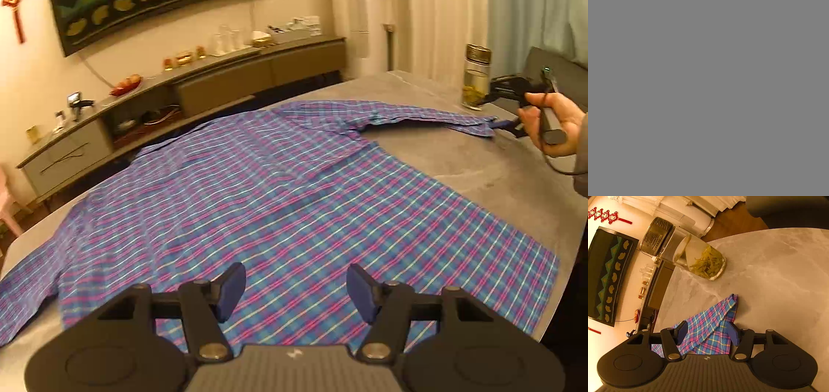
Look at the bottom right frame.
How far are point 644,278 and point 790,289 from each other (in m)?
1.54

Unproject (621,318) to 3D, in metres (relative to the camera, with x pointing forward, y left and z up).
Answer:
(1.259, 1.276, -0.294)

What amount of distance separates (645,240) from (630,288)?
1.48 metres

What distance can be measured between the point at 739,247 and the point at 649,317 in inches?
60.18

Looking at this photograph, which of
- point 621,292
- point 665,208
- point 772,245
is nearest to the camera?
point 772,245

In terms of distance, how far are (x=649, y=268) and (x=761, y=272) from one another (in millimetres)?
1402

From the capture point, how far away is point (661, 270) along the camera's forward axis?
116.4 centimetres

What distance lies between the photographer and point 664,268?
1.18 m

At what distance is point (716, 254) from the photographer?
209 millimetres

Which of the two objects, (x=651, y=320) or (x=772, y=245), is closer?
(x=772, y=245)

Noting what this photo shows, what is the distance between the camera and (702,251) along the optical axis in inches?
7.59

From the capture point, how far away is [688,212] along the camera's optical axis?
1.02m

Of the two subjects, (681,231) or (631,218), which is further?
(631,218)

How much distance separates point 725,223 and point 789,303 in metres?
1.24

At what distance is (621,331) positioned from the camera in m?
1.29

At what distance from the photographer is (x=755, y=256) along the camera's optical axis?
17.2 cm

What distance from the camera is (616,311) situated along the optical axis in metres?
1.18

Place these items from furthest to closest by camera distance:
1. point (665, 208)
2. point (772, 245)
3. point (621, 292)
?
point (621, 292), point (665, 208), point (772, 245)

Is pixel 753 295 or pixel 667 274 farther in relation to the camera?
pixel 667 274

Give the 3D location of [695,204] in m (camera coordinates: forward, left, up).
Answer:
(1.030, 0.167, 1.172)

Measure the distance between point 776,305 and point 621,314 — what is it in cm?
177.0

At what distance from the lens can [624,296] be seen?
1.23 m

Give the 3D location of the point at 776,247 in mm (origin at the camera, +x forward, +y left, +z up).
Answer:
(141, -108, 81)
